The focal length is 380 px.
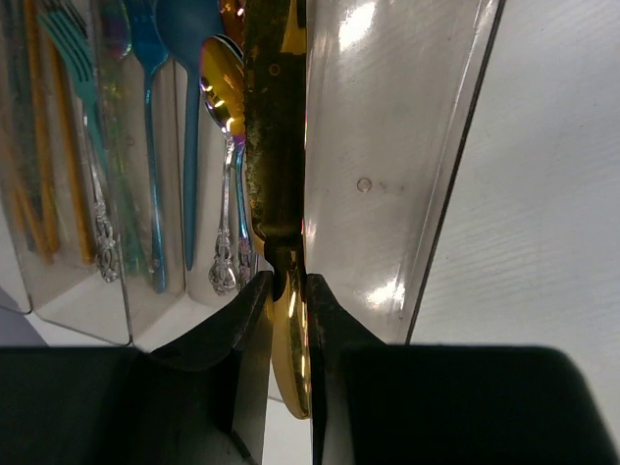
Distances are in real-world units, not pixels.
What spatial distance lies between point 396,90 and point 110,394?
0.188m

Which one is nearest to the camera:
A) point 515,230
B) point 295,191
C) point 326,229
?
point 295,191

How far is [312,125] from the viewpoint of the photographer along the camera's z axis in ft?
0.682

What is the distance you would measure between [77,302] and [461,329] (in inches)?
10.84

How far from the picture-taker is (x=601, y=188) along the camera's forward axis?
0.597 feet

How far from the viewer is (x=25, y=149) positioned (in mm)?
270

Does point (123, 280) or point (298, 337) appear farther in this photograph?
point (123, 280)

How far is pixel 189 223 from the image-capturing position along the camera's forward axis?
0.253 metres

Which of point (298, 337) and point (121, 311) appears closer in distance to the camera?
point (298, 337)

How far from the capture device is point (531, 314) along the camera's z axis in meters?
0.216

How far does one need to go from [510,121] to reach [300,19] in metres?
0.117

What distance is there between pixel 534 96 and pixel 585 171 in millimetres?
44

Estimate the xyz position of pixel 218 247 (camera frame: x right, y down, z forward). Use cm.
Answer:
(-6.1, 1.0, 25.5)

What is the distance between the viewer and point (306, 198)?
0.742 ft

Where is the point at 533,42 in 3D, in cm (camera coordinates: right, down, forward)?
(9.8, -8.3, 16.8)

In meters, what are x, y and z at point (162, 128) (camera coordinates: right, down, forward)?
(-0.090, -0.063, 0.232)

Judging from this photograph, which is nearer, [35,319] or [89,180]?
[89,180]

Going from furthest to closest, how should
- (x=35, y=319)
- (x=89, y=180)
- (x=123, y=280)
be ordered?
(x=35, y=319) > (x=123, y=280) > (x=89, y=180)

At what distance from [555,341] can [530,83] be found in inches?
5.64

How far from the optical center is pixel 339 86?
0.196 metres

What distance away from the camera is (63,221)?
0.946ft

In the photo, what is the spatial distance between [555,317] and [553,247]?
43mm

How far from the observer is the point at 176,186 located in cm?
24.7
